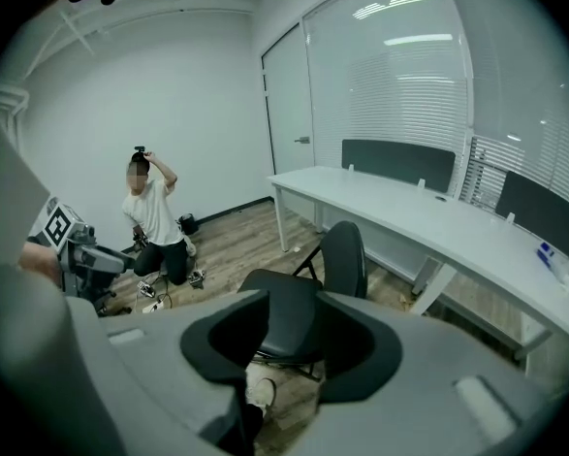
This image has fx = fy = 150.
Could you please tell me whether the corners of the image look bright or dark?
Dark, with heavy vignetting.

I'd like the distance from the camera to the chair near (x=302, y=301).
24.1 in

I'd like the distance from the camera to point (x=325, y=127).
44.0 in

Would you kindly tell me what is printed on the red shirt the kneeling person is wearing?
The shirt is actually white, not red.

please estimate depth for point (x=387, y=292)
36.5 in

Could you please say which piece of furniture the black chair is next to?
The black chair is next to the long white desk.

